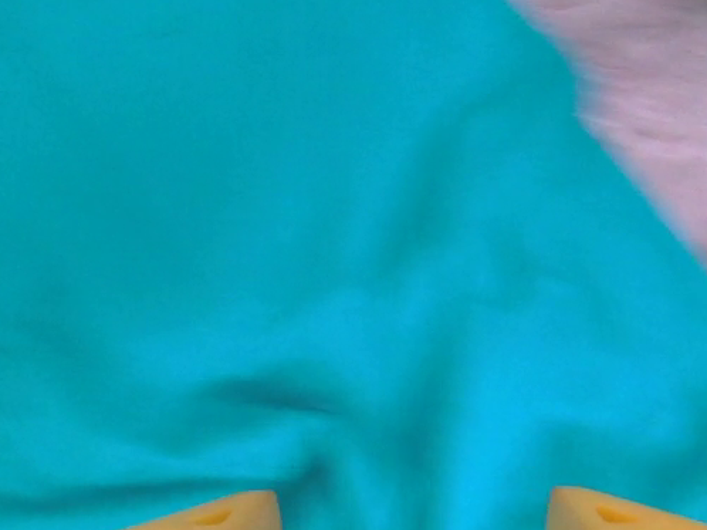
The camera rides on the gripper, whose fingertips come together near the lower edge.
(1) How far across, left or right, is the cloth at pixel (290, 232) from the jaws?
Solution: Maybe 5.5 cm left.
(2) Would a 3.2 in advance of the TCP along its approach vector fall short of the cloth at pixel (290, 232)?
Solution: yep
